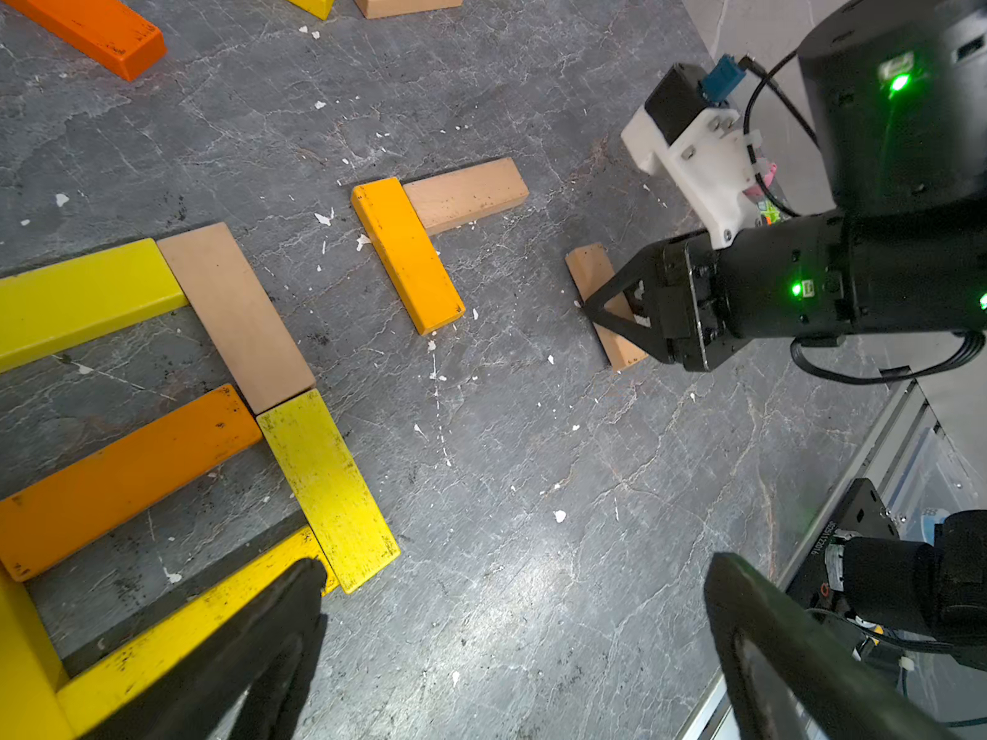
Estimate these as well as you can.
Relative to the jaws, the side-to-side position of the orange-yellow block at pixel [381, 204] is 8.1 centimetres to the left.
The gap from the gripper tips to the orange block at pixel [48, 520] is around 18.6 centimetres.
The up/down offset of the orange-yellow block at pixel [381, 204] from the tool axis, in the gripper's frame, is 5.1 centimetres up.
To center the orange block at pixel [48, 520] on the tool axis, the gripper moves 17.6 centimetres to the left and 3.4 centimetres down.
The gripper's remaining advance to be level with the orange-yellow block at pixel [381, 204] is 19.6 centimetres.
